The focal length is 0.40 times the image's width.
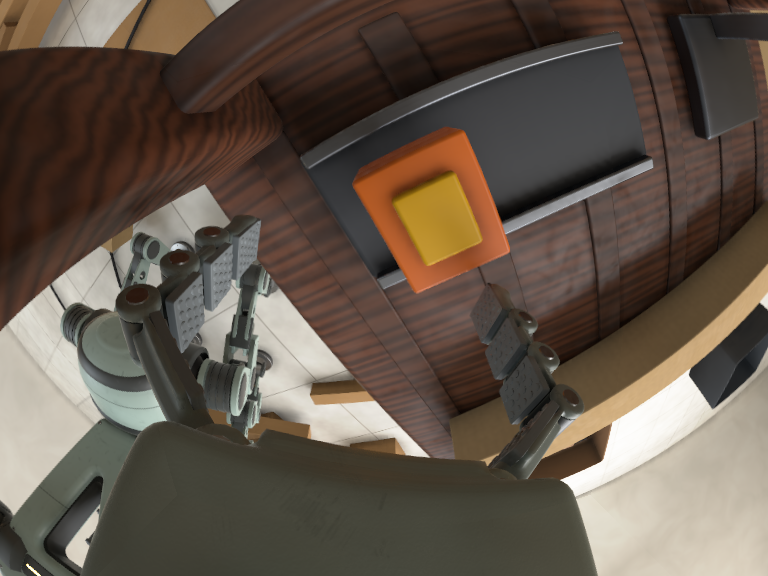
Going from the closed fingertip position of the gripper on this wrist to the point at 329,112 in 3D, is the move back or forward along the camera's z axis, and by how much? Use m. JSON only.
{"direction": "forward", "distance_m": 0.031}

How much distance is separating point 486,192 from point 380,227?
0.05 metres

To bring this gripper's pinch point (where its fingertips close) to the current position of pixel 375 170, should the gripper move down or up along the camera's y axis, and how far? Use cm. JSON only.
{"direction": "up", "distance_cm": 3.7}

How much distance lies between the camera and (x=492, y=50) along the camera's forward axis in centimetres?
15.3

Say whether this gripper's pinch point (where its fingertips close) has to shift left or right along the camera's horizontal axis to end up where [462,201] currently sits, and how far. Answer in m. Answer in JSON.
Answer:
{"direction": "right", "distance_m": 0.037}

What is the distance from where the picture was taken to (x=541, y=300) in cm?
25.9

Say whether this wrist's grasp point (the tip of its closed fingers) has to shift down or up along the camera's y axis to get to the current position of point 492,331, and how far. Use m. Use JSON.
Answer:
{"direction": "down", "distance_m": 0.030}

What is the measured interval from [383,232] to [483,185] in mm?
46

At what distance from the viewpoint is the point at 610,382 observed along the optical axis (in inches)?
9.55

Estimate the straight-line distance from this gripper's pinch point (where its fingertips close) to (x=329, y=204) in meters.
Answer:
0.07

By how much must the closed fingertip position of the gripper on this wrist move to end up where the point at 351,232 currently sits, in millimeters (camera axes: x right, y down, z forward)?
(-16, -27, 49)

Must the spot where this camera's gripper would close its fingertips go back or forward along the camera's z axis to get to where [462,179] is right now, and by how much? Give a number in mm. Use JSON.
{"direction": "back", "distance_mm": 35}

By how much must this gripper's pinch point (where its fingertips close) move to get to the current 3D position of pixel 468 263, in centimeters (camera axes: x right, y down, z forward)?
(4.4, -0.2, -1.5)

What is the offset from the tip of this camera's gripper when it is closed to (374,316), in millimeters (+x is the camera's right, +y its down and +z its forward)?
(-3, 34, 115)

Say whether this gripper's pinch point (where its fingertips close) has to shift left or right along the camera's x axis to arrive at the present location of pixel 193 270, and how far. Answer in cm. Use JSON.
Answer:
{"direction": "left", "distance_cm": 5.8}

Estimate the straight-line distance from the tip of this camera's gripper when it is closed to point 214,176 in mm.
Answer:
111

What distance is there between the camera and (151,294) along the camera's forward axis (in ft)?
0.23

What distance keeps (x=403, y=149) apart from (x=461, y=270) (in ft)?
0.20

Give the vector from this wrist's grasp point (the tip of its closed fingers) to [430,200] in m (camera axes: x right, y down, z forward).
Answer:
(0.024, -0.025, -0.034)

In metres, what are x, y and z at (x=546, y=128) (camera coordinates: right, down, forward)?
(0.103, -0.101, 0.157)
